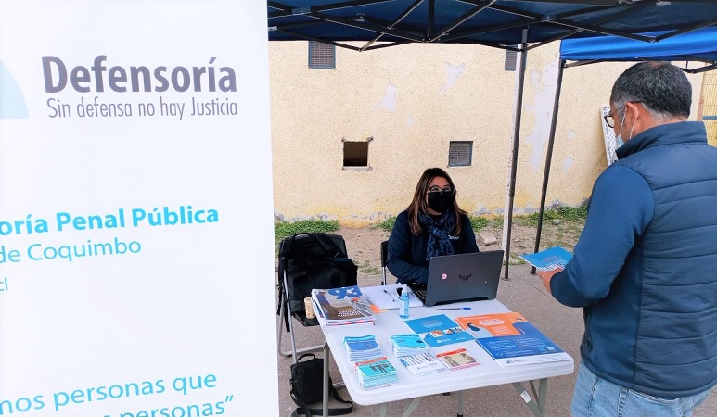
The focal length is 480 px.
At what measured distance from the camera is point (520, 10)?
113 inches

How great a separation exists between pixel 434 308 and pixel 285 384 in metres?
1.27

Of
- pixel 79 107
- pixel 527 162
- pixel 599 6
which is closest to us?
pixel 79 107

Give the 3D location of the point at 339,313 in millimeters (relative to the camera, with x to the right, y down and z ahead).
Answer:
(-93, 526, 2408)

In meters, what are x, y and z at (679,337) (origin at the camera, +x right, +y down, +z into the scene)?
(1.02, 0.41, 1.54)

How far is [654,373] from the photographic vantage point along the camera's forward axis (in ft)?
5.05

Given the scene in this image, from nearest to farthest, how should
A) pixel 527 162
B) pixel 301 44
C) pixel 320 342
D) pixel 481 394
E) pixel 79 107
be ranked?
pixel 79 107 < pixel 481 394 < pixel 320 342 < pixel 301 44 < pixel 527 162

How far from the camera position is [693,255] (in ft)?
4.89

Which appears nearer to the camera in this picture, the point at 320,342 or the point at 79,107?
the point at 79,107

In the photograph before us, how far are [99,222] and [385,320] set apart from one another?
5.28 ft

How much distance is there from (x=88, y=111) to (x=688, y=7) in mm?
2886

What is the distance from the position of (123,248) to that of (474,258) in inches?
70.5

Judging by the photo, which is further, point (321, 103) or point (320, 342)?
point (321, 103)

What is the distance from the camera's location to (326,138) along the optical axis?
21.2ft

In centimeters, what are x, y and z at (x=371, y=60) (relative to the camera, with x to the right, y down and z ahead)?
(17, -195, 636)

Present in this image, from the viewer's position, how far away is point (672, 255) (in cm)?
148

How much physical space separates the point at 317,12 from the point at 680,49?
2.50 m

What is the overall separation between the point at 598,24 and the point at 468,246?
164 cm

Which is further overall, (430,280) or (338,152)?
(338,152)

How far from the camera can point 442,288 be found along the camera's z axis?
255 cm

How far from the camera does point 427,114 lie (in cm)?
672

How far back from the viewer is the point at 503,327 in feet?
7.71

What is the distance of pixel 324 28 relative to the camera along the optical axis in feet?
11.7
